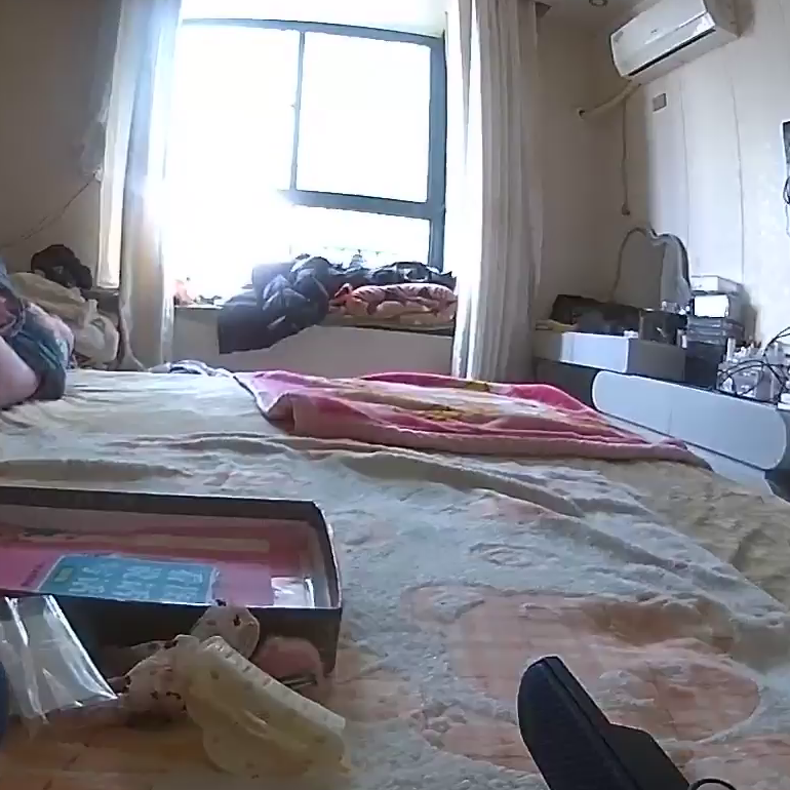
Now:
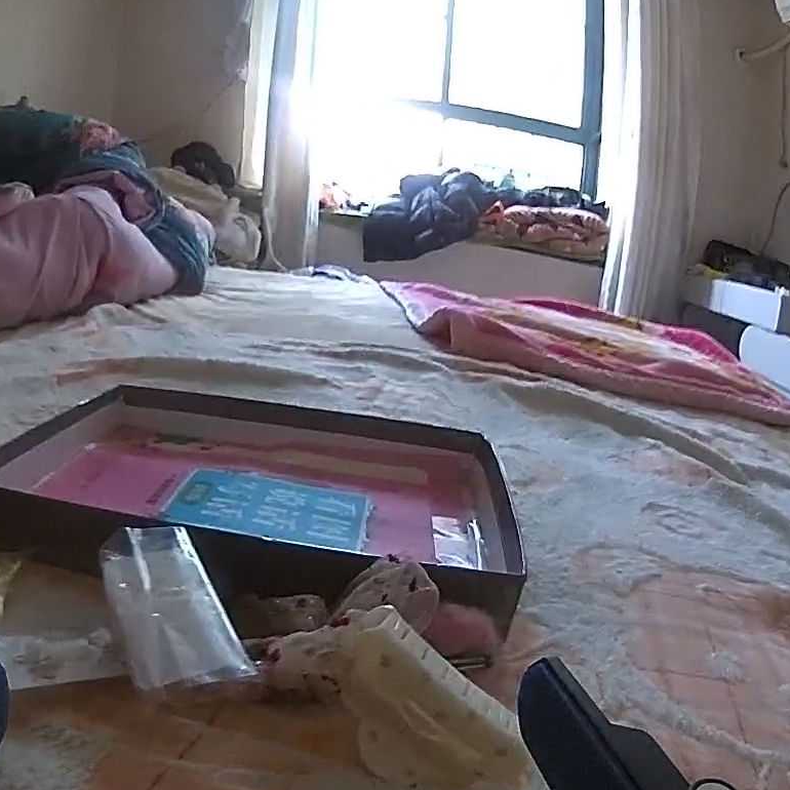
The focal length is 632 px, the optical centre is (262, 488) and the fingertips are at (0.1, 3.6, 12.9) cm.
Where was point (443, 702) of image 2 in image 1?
[265, 704]
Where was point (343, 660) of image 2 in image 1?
[181, 678]
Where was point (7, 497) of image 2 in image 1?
out of view
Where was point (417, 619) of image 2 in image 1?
[242, 646]
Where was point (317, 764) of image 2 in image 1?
[174, 766]
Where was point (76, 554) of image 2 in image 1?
out of view
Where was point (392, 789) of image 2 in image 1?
[237, 779]
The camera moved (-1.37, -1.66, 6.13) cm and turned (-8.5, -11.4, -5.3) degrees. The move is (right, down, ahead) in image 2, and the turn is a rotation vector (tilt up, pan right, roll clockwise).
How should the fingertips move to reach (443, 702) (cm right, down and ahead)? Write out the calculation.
Same point in image 1: (265, 704)
Lens distortion: significant, but it mostly cancels in the depth
Corrected for the turn = (265, 704) rotated by (8.5, 11.4, 5.3) degrees = (374, 611)
Shift in y = 611 - 702 = -91 px
Pixels from centre = 611 - 488 = 123 px
Depth = (focal length * move down - pixels from centre * move ahead) / shift = (632 * (-1.66) - 123 * 6.13) / (-91) = (-1049.12 - 753.99) / (-91) = -1803.11 / (-91) = 19.8 cm
Right of the camera ≈ 6.1 cm
Down from the camera ≈ 7.2 cm
From the fingertips = (right, down, depth) - fingertips = (6.1, 7.2, 19.8) - (0.1, 3.6, 12.9) = (6.0, 3.6, 6.9) cm
Would closing now pinch that exact spot? no
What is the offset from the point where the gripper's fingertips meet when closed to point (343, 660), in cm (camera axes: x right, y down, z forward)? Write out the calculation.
Same point in image 1: (181, 678)
Lens distortion: small
Corrected for the turn = (181, 678) rotated by (8.5, 11.4, 5.3) degrees = (296, 576)
Shift in y = 576 - 660 = -84 px
Pixels from centre = 576 - 488 = 88 px
Depth = (focal length * move down - pixels from centre * move ahead) / shift = (632 * (-1.66) - 88 * 6.13) / (-84) = (-1049.12 - 539.44) / (-84) = -1588.56 / (-84) = 18.9 cm
Right of the camera ≈ 2.5 cm
Down from the camera ≈ 5.3 cm
From the fingertips = (right, down, depth) - fingertips = (2.5, 5.3, 18.9) - (0.1, 3.6, 12.9) = (2.4, 1.7, 6.0) cm
Would closing now pinch that exact spot? no
